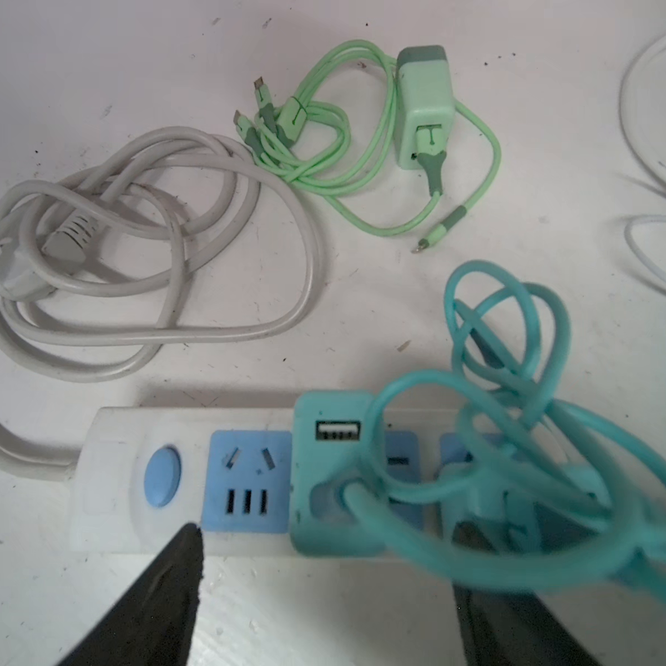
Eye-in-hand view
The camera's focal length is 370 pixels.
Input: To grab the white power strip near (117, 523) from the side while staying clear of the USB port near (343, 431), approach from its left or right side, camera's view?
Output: left
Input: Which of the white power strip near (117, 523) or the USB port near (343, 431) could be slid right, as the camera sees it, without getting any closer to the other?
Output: the USB port
